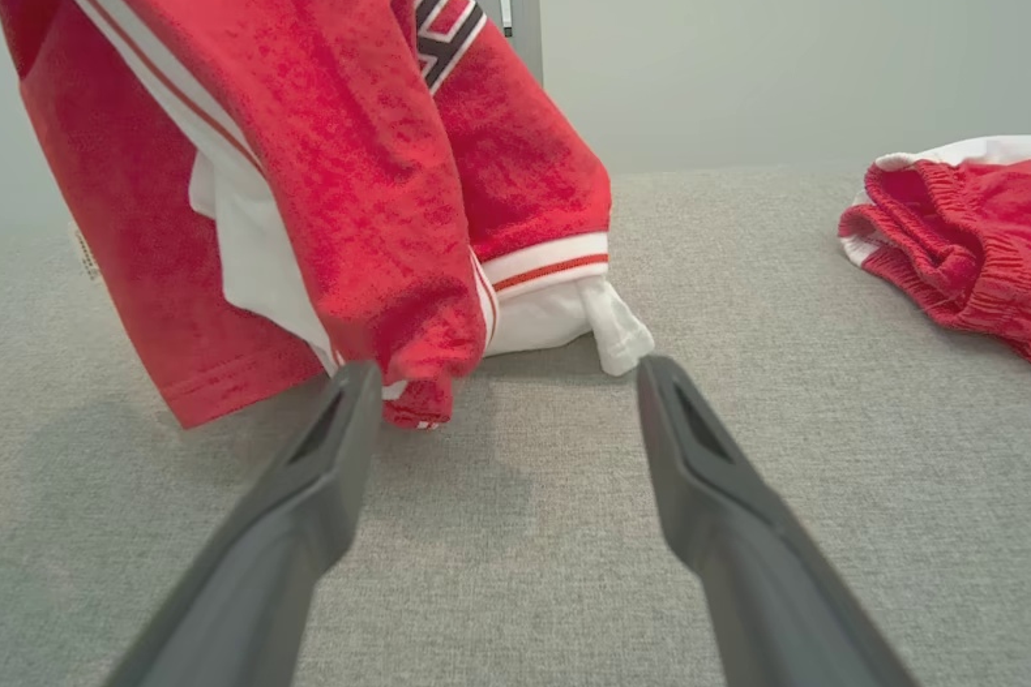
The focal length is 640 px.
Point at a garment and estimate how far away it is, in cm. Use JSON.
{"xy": [366, 187], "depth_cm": 18.4}
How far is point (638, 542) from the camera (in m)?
0.222
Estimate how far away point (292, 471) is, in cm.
8.4
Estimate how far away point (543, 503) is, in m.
0.238
